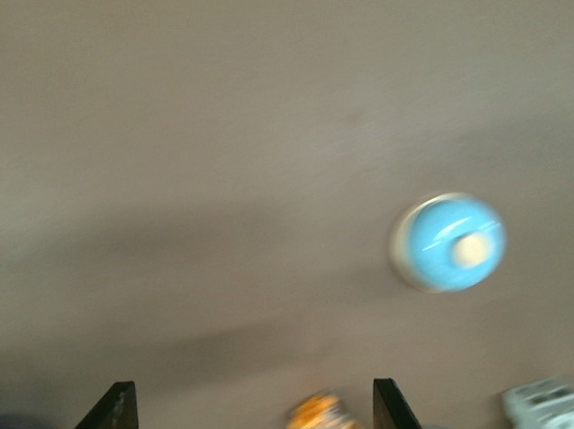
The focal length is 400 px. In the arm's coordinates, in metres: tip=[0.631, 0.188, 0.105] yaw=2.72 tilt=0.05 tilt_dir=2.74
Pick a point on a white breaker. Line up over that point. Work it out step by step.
White breaker: pixel (559, 410)
Spot straight below the gripper: (256, 311)
Offset right in the image ~ 0.194 m
Offset up in the image ~ -0.062 m
Image right, in the arm's axes = (cos(yaw), sin(yaw)) = (cos(2.72), sin(2.72)) = (-0.912, 0.409)
Image up, in the arm's axes = (-sin(yaw), cos(yaw)) = (-0.409, -0.912)
Move = offset right * image right + offset up * image up = 0.194 * (-0.912, 0.409) + (-0.062) * (-0.409, -0.912) = (-0.152, 0.136) m
New position = tip + move = (0.631, 0.188) + (-0.152, 0.136) = (0.479, 0.324) m
Distance to move = sqrt((-0.152)**2 + 0.136**2) = 0.204 m
Lined up already (within 0.02 m)? 0.204 >= 0.02, so no
